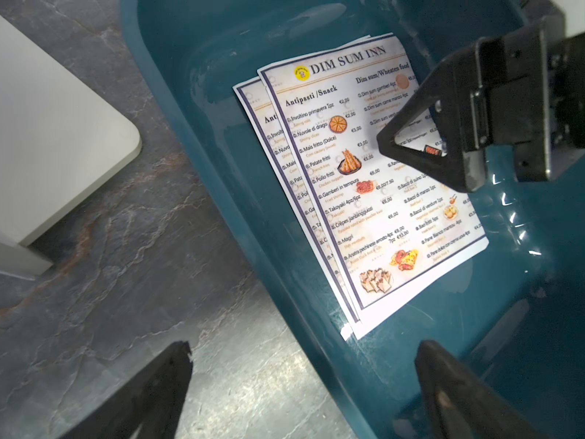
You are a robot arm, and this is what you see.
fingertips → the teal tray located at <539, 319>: 24 cm
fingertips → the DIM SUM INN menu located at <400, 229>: 15 cm
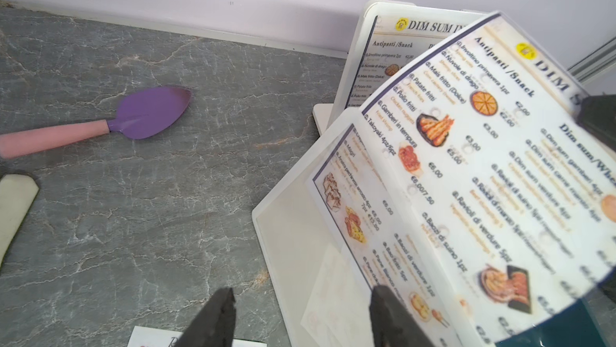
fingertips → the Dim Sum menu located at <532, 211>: 14 cm
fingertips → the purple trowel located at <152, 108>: 36 cm
